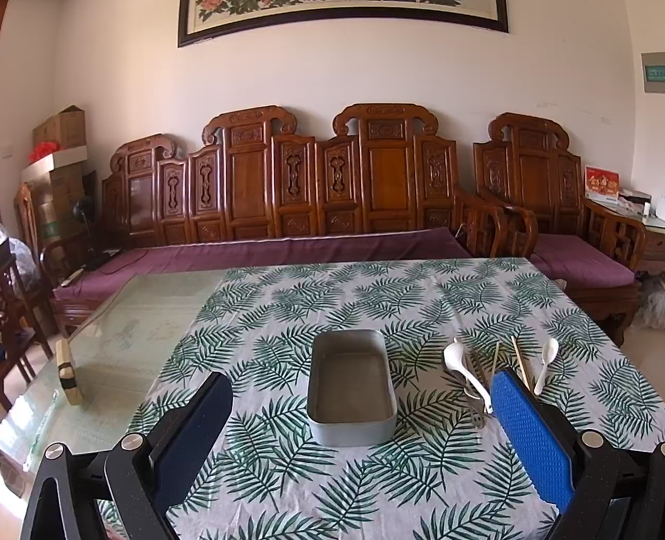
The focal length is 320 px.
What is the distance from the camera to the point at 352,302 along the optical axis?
753 millimetres

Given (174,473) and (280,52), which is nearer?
(174,473)

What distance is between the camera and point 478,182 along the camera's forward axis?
1.48 metres

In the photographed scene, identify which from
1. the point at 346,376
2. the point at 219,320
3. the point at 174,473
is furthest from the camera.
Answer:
the point at 219,320

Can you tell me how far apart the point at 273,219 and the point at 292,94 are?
26.07 inches

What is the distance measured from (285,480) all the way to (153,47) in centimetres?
215.1

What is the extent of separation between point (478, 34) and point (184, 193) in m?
1.81

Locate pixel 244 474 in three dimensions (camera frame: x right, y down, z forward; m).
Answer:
(-0.125, 0.271, 0.358)

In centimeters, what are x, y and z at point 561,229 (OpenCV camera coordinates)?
(126.9, -24.2, 144.7)

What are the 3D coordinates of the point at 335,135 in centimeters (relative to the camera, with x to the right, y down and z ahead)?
(0.3, -68.0, 152.8)

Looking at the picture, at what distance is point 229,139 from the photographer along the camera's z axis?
1529 millimetres

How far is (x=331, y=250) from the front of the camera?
4.491ft

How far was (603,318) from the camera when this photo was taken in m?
0.99

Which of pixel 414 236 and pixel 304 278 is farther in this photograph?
pixel 414 236

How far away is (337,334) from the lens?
1.848 feet

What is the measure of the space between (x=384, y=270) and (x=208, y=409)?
2.696 ft

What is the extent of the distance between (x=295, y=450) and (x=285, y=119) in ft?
4.91

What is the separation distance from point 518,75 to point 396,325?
5.251 ft

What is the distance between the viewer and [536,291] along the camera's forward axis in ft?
2.40

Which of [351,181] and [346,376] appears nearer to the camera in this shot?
[346,376]

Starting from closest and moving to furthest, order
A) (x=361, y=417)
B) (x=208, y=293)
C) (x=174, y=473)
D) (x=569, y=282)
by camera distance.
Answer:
(x=174, y=473)
(x=361, y=417)
(x=208, y=293)
(x=569, y=282)

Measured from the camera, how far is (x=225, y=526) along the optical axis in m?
0.28

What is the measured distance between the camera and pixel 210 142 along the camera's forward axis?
154.3 cm
